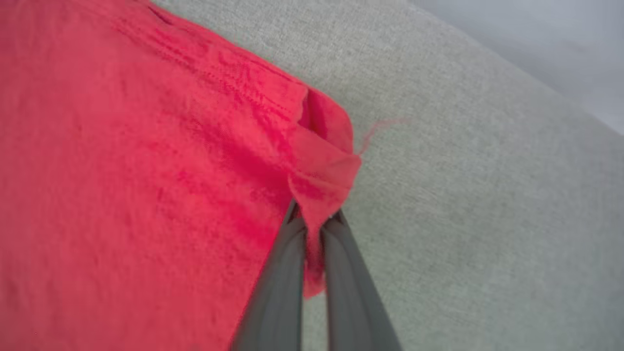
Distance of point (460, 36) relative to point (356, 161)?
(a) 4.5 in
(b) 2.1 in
(a)
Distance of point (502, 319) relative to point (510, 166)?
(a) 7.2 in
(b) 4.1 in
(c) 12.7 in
(b)
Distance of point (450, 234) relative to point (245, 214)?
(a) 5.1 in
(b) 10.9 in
(a)
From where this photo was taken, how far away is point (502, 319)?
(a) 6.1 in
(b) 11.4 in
(a)
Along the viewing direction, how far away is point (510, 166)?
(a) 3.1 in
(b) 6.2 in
(b)
